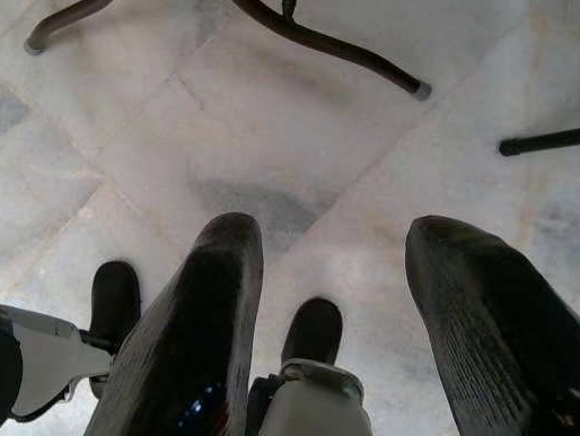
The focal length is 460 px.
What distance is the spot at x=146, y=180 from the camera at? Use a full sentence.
Looking through the camera, the spot at x=146, y=180 is about 676 millimetres away.
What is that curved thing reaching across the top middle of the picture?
It is a dark, curved tubular leg with a grey cap on its end, like the leg of a piece of furniture or a stand.
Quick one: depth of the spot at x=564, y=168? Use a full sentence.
Relative to the camera, the spot at x=564, y=168 sits at a depth of 657 millimetres.
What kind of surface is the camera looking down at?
A pale, marble-like tiled floor
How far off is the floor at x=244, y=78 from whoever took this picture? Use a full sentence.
The floor at x=244, y=78 sits 682 millimetres from the camera.
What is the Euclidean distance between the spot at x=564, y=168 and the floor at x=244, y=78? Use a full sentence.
The distance from the spot at x=564, y=168 to the floor at x=244, y=78 is 478 millimetres.
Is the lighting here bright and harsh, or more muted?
The lighting is fairly muted, with a few small bright reflections on the shiny black parts.
